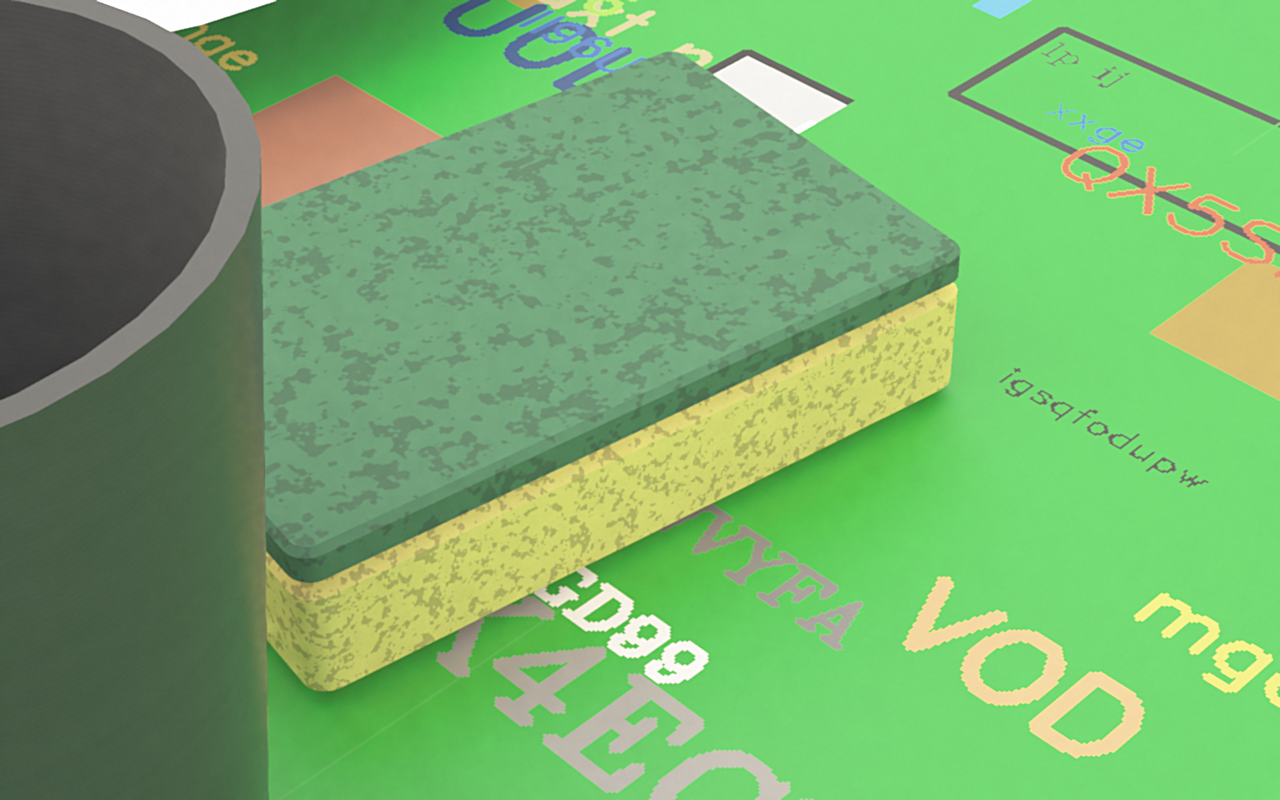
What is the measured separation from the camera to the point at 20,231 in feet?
0.792

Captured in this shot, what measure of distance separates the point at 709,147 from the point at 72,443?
181 mm

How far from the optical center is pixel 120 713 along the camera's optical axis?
0.206m

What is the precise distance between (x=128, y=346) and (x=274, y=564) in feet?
0.365

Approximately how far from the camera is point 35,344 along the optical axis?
0.816 feet

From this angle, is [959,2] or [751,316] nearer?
[751,316]

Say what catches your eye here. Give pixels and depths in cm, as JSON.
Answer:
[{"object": "sponge", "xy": [564, 349], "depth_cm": 31.3}]

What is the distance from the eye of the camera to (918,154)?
395 millimetres

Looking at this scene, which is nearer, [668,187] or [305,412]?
[305,412]

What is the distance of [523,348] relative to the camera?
1.028ft

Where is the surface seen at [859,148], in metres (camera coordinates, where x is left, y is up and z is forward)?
(-0.037, 0.042, 0.397)

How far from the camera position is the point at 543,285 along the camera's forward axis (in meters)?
0.324

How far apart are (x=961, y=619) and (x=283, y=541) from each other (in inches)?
3.52

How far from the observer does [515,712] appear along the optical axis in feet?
0.975

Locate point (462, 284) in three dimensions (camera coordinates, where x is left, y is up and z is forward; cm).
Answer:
(2.5, 1.6, 32.5)

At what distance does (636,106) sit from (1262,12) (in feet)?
0.448

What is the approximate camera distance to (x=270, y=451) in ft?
0.977

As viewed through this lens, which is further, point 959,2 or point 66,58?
point 959,2
